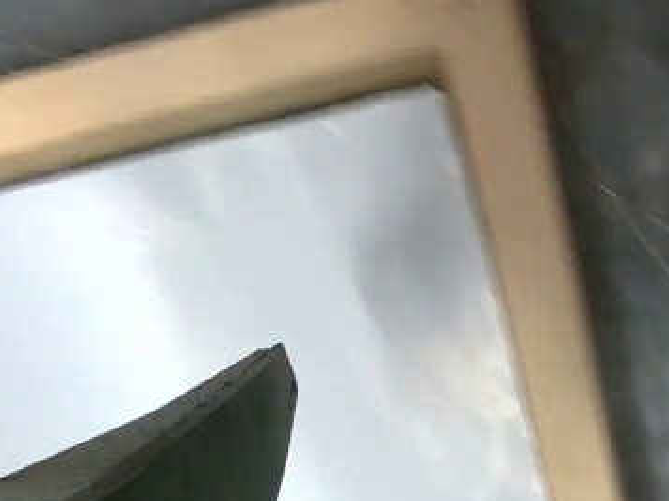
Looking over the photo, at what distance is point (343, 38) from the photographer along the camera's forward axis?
0.532 ft

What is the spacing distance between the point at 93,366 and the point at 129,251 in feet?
0.109

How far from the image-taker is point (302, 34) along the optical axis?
0.164 meters

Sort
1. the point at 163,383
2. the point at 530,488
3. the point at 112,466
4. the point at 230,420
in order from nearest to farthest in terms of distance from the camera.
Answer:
1. the point at 112,466
2. the point at 230,420
3. the point at 530,488
4. the point at 163,383

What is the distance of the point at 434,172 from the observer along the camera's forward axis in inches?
7.13

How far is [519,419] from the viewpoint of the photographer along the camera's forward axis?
19.0 cm

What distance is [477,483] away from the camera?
0.197 metres

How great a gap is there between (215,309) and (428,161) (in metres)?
0.064

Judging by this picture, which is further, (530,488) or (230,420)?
(530,488)

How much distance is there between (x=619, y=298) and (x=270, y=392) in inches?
3.28

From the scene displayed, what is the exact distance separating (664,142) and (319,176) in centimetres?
7.7

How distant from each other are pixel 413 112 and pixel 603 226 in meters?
0.049

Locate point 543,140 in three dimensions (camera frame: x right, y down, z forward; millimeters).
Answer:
(41, -21, 154)

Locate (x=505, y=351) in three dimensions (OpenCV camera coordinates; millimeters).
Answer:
(40, 24, 187)

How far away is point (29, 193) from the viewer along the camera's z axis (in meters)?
0.212

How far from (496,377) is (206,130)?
0.282 feet

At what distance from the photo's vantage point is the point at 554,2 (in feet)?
0.545

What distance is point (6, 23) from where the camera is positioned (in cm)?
20.4

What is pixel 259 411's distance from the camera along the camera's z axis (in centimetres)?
13.4

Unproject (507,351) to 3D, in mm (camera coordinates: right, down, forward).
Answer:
(41, 24, 187)

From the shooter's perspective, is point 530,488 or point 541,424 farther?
point 530,488

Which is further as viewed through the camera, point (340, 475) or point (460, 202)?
point (340, 475)

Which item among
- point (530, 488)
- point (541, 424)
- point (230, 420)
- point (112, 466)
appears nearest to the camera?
point (112, 466)
